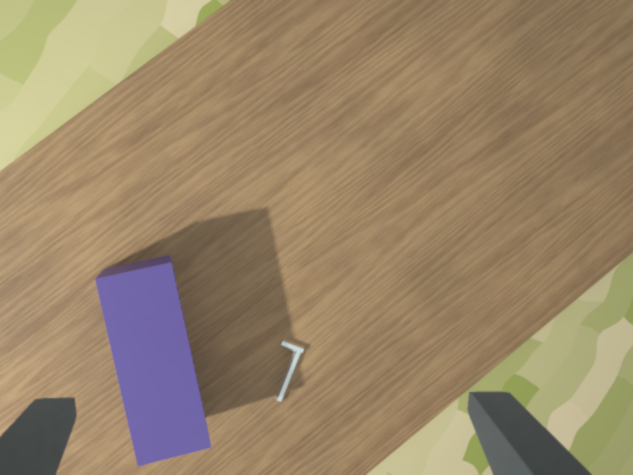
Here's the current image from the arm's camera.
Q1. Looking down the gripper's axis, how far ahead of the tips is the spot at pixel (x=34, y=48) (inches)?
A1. 9.9 inches

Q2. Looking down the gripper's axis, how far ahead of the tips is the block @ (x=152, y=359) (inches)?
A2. 6.9 inches

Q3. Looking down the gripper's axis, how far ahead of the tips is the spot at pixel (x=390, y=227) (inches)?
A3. 10.0 inches

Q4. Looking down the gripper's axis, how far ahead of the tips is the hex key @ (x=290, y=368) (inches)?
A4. 8.7 inches

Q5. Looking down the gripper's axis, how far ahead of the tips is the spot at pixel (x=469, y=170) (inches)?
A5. 10.6 inches

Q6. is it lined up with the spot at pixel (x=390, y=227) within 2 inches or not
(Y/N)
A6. N

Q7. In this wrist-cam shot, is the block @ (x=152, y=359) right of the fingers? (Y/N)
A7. N

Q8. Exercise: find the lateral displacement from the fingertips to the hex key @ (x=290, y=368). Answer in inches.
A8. right: 0.5 inches

